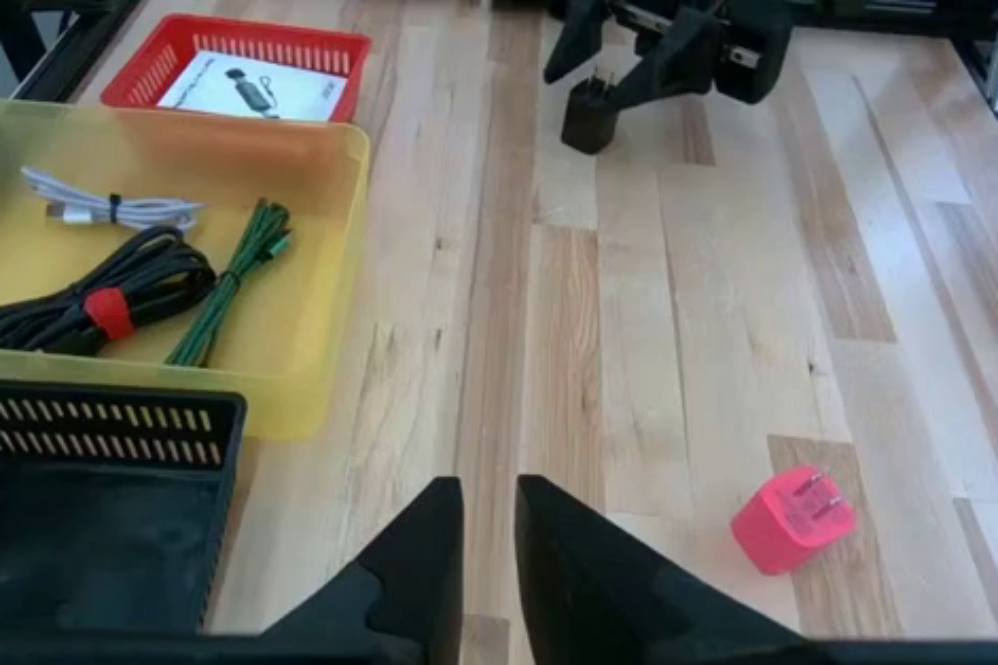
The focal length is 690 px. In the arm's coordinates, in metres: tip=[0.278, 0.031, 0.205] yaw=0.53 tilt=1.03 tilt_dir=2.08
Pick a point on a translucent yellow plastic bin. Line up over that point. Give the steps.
Translucent yellow plastic bin: pixel (68, 276)
Going straight down, the gripper lands: below the picture
Error right in the picture: about -0.226 m
Error up in the picture: about 0.260 m
Picture right, in the arm's axes = (cos(yaw), sin(yaw)) = (cos(0.53), sin(0.53)) = (0.863, 0.506)
Picture up, in the arm's axes = (-sin(yaw), cos(yaw)) = (-0.506, 0.863)
Move = error right * picture right + error up * picture up = -0.226 * (0.863, 0.506) + 0.260 * (-0.506, 0.863) = (-0.327, 0.110) m
New position = tip + move = (0.278, 0.031) + (-0.327, 0.110) = (-0.049, 0.141) m
Distance to move = sqrt((-0.327)^2 + 0.110^2) = 0.345 m
Lined up before the move (within 0.02 m)? 0.345 >= 0.02, so no
